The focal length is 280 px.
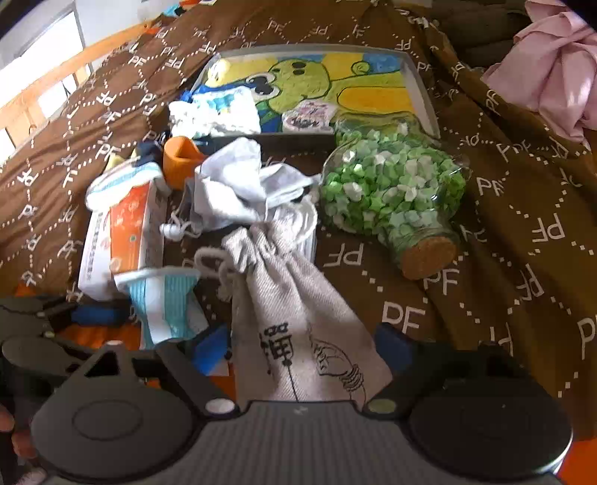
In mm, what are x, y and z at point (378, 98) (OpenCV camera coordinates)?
(121, -255, 374)

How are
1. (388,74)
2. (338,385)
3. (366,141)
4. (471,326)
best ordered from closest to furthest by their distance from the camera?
(338,385) < (471,326) < (366,141) < (388,74)

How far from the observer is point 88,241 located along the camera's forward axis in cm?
22.3

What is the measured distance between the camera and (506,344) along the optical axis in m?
0.156

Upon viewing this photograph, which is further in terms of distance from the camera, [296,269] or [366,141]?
[366,141]

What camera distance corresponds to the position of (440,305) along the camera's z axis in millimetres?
197

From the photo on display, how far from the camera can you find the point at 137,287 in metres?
0.182

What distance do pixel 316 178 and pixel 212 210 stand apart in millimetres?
95

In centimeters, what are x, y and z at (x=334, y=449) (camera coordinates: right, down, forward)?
(0.6, 3.6, 4.4)

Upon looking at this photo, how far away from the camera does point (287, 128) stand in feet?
1.048

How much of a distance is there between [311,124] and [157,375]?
1.078 feet

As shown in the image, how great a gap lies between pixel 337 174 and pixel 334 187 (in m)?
0.014

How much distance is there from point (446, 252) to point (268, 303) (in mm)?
139

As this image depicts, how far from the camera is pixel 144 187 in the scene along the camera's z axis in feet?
0.812

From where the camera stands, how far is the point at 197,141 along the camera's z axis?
0.312 meters

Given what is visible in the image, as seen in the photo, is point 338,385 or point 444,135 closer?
point 338,385

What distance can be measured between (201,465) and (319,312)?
0.123 metres

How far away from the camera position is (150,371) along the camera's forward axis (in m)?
0.073

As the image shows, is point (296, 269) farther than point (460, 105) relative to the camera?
No

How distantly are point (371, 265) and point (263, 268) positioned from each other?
11.0 cm

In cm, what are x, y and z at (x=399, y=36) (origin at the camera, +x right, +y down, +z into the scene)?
(19.6, -45.0, 39.5)

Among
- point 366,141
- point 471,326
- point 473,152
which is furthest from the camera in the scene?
point 473,152

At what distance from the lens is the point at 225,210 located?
18.1cm
